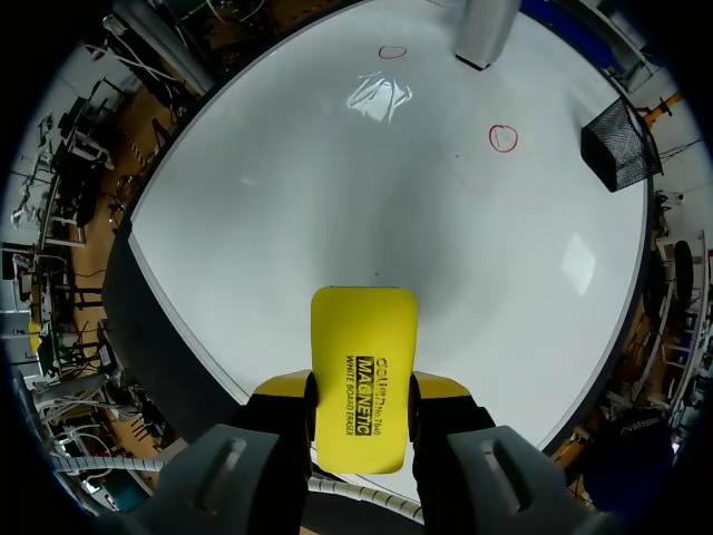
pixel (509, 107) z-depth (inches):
6.6
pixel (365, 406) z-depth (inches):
3.5
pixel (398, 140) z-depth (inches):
6.9
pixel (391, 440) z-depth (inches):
3.5
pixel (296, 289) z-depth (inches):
7.0
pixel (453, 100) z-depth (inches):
6.8
